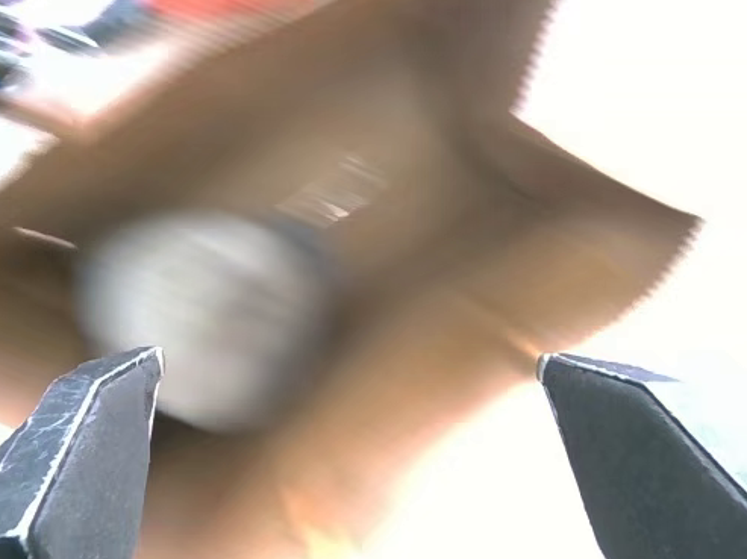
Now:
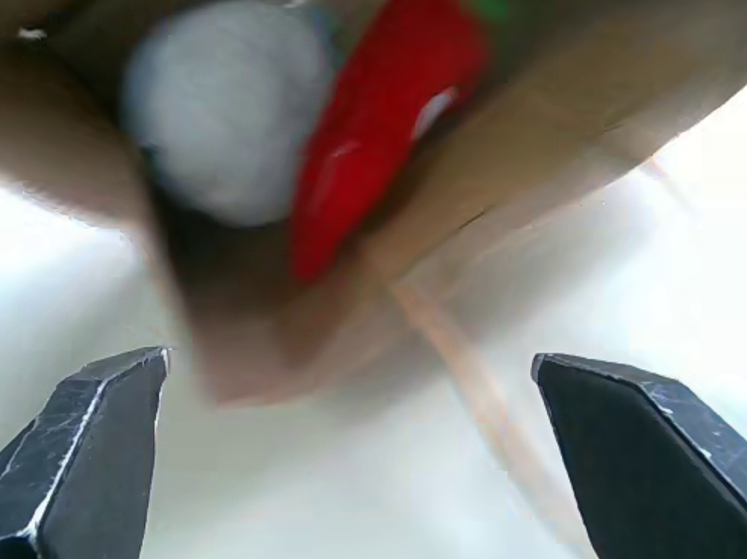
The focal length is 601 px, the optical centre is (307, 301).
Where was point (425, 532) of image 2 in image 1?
out of view
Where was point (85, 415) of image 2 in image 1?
on the gripper
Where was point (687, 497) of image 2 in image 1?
on the gripper
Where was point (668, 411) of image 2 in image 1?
on the gripper
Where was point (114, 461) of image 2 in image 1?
on the gripper
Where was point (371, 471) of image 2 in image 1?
out of view
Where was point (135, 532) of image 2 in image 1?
on the gripper
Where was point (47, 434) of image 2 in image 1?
on the gripper
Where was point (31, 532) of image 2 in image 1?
on the gripper
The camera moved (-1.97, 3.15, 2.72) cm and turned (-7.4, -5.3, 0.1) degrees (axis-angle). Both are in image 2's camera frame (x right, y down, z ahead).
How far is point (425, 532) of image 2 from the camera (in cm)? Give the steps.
Match in image 1: out of view, so can't triangulate
Depth: about 16.2 cm
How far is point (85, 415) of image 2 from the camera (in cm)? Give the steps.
Match in image 1: it moves with the camera, so can't triangulate
Depth: about 6.9 cm
